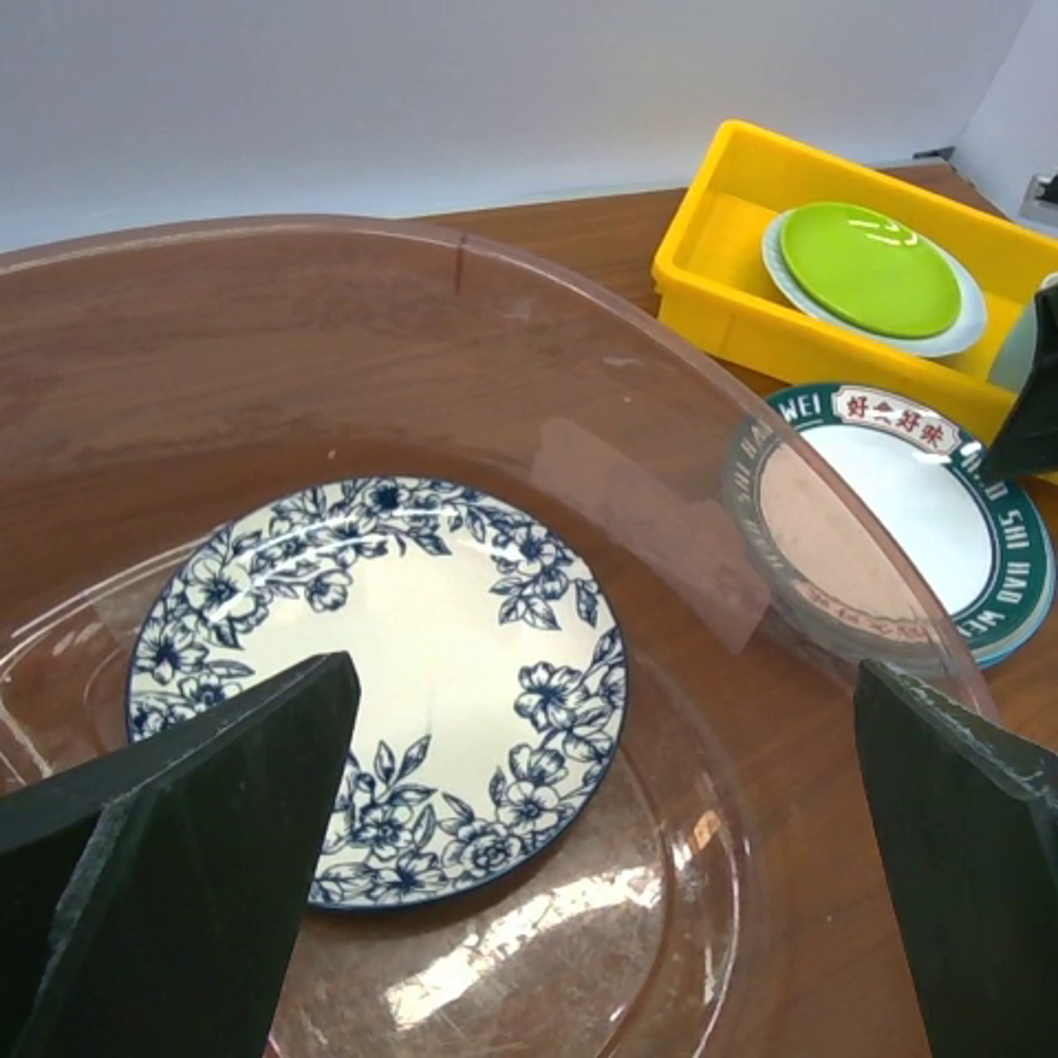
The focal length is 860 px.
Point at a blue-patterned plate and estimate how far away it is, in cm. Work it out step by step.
Position in the image: (481, 633)
Endpoints: (226, 528), (558, 832)
Apparent span = sqrt((558 - 226)**2 + (832 - 528)**2) = 450 px
Real span ~ 21.4 cm
Depth = focal length * real span / apparent span = 860 * 21.4 / 450 = 40.9 cm
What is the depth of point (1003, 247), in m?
0.72
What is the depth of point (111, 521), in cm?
42.4
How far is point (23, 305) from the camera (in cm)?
31.7
